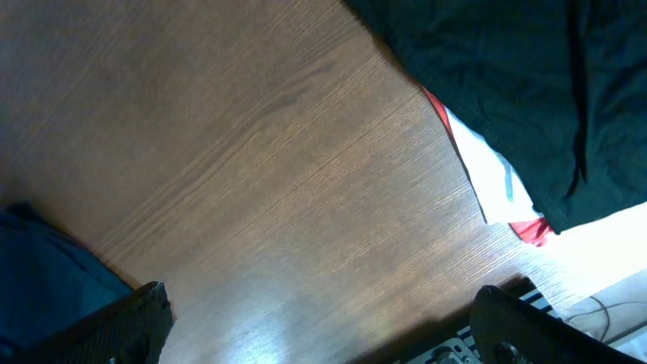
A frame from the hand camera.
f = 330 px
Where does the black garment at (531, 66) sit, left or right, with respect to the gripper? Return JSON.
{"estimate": "right"}

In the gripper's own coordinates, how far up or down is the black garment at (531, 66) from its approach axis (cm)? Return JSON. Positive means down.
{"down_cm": -4}

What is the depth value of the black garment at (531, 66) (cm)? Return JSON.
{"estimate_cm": 29}

